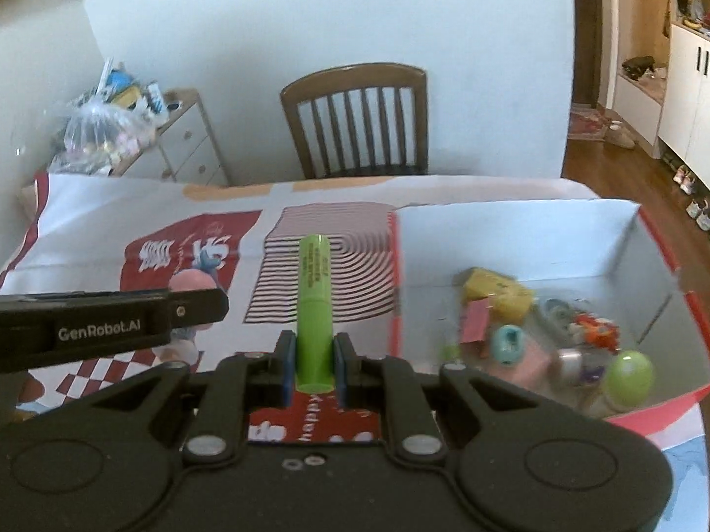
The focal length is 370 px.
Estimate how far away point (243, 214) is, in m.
0.583
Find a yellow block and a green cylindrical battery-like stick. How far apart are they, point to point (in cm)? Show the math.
Yellow block: pixel (494, 295), depth ≈ 33.2 cm
Green cylindrical battery-like stick: pixel (314, 307), depth ≈ 14.0 cm
Offset across the image ≈ 18.0 cm
Depth offset = 33.2 - 14.0 = 19.2 cm
Distance = √(offset across the image² + depth offset²) = √(18.0² + 19.2²) = 26.3 cm
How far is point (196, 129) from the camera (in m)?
1.173
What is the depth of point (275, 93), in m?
1.147
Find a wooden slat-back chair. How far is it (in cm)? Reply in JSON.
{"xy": [357, 116], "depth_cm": 114.9}
